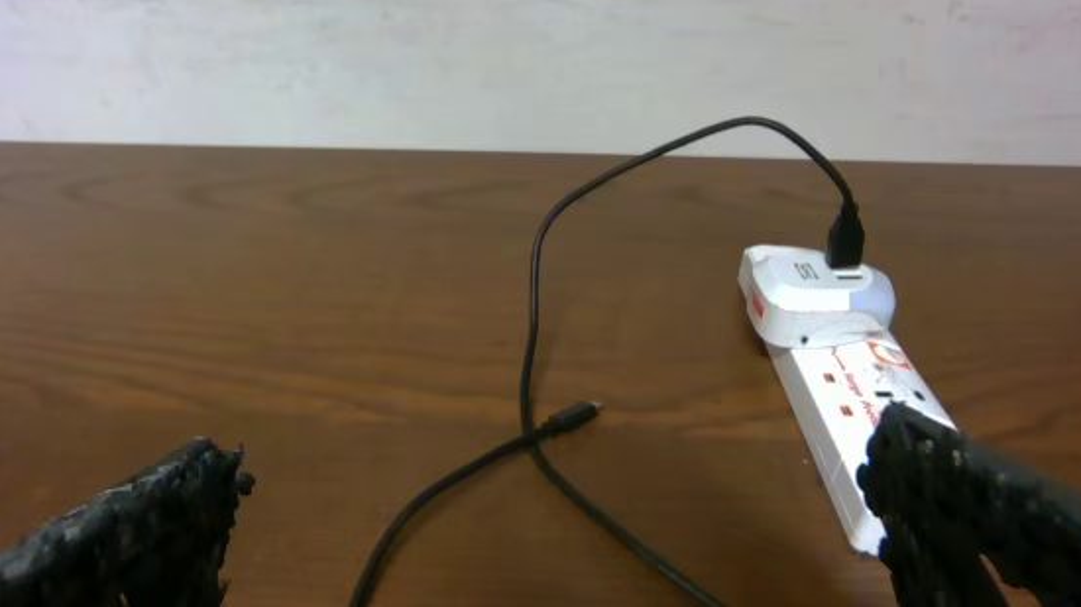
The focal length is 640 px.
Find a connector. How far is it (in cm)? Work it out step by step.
Position in the image: (844, 254)
Opposite edges: (846, 203), (846, 268)
Span in pixels = 268 - 203 = 65 px
True span ≈ 3.4 cm
Depth = focal length × true span / span in pixels = 640 × 3.4 / 65 = 33.5 cm
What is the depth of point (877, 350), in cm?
32.3
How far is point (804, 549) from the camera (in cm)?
26.0
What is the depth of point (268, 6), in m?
0.554
